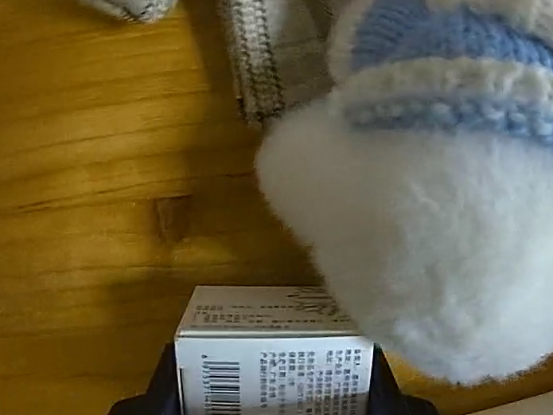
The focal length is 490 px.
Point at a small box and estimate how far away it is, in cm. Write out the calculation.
Pixel: (274, 363)
Edges: (181, 388), (368, 388)
Size in pixels = 368 - 181 = 187 px
Actual size ≈ 3.9 cm
Distance from the camera = focal length * actual size / size in pixels = 490 * 3.9 / 187 = 10.2 cm
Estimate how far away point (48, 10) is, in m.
0.112
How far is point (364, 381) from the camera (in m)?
0.098
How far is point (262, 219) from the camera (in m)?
0.129
